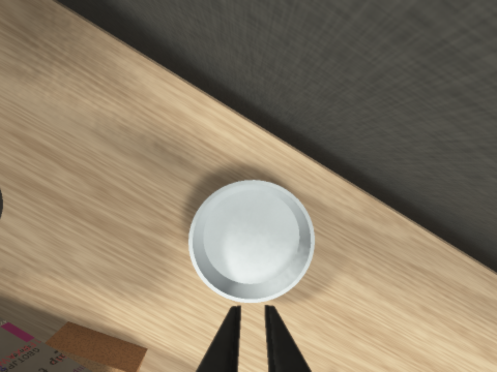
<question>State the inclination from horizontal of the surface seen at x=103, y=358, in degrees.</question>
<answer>89</answer>
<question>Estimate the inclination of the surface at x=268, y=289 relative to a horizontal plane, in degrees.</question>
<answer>65</answer>
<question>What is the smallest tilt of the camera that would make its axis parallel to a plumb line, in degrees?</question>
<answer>6</answer>
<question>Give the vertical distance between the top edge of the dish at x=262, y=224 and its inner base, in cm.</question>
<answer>1.3</answer>
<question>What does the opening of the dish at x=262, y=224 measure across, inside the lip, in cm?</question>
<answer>8.9</answer>
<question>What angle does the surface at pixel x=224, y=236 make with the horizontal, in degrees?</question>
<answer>0</answer>
